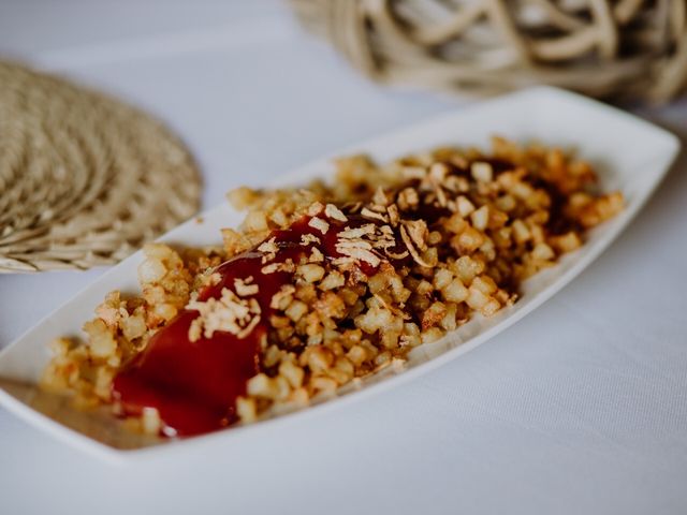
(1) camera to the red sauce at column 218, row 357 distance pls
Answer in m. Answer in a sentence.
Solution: It's about 0.374m away.
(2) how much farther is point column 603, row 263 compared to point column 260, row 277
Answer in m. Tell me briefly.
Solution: 0.099m behind.
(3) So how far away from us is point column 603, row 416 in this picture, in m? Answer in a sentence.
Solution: It's 0.407m away.
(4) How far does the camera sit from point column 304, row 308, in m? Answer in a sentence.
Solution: It's roughly 0.392m from the lens.
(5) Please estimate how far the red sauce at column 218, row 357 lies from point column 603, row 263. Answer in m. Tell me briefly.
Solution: Around 0.204m, point to point.
